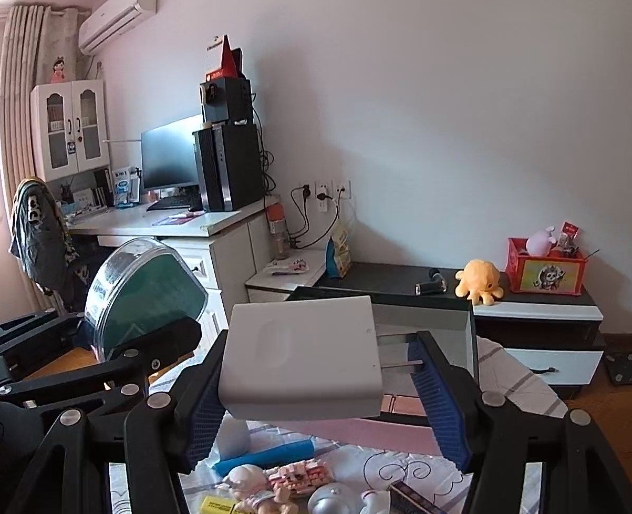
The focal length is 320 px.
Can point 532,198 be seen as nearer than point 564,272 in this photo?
No

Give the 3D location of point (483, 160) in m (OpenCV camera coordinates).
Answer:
(0.679, -0.394, 1.149)

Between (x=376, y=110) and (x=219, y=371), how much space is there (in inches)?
53.33

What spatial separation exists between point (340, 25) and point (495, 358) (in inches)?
55.12

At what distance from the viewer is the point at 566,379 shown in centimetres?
92.2

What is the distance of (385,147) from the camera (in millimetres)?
1288

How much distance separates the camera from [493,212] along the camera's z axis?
47.34 inches

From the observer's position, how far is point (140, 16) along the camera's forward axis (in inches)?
55.45

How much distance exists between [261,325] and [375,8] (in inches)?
58.51

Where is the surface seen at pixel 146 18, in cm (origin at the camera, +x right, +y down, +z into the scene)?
(-111.0, -154.3, 145.6)

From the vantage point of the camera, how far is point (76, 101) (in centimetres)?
161.6

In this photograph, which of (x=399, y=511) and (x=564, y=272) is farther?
(x=564, y=272)

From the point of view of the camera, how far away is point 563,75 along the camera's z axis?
874 millimetres

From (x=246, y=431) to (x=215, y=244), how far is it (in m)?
0.938

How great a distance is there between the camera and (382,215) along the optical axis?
139.6cm

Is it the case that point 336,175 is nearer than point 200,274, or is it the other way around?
point 200,274

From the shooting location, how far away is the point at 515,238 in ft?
3.865
